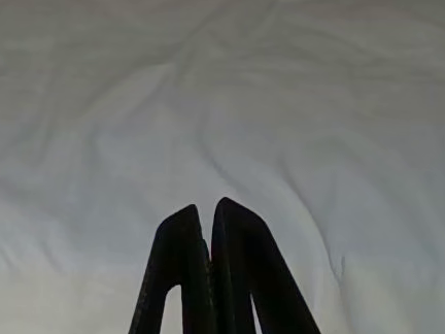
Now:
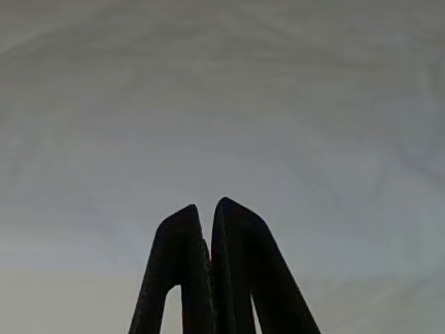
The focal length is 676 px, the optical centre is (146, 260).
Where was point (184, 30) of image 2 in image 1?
out of view
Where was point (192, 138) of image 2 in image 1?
out of view
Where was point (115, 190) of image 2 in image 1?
out of view
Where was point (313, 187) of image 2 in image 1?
out of view
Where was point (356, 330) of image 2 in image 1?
out of view
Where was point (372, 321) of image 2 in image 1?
out of view
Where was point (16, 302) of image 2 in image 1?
out of view
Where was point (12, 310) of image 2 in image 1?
out of view
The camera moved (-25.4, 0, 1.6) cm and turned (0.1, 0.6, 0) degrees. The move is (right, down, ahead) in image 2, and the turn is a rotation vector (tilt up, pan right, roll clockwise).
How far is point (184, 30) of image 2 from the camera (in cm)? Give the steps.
Match in image 1: out of view, so can't triangulate
Depth ≈ 49.1 cm
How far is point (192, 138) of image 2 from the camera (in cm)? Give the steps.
Match in image 1: out of view, so can't triangulate
Depth ≈ 40.2 cm
